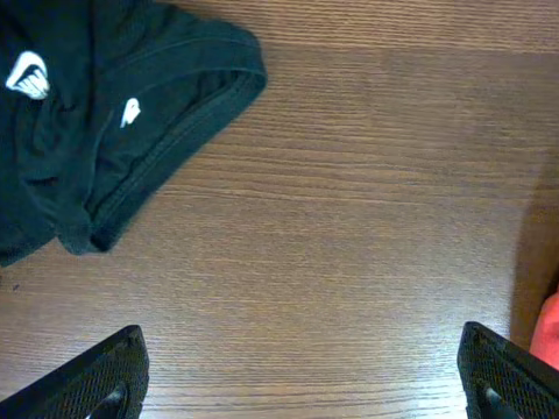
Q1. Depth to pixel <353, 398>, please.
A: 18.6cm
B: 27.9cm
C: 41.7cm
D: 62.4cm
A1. B

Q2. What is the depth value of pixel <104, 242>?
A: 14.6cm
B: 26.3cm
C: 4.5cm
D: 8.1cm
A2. B

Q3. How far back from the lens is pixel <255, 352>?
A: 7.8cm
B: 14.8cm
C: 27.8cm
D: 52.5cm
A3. C

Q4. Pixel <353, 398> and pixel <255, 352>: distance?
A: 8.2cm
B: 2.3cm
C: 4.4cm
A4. A

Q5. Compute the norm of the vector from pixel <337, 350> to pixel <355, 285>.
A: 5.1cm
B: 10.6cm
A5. A

